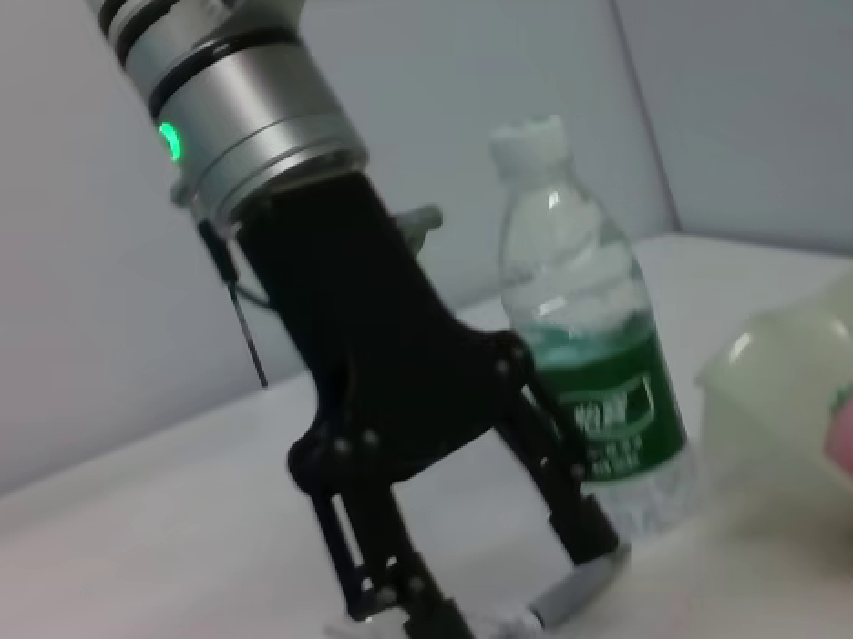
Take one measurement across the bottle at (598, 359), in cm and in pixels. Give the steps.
True span ≈ 17.6 cm
Edges: (512, 129), (661, 526)
Apparent span = √((661 - 512)² + (526 - 129)²) = 424 px
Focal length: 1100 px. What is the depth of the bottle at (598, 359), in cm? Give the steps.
Depth = focal length · true span / apparent span = 1100 · 17.6 / 424 = 45.7 cm
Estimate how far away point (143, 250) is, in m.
0.817
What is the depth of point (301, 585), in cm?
50.5
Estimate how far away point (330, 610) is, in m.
0.474
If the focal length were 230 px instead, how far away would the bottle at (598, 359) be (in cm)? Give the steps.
Depth = focal length · true span / apparent span = 230 · 17.6 / 424 = 9.5 cm
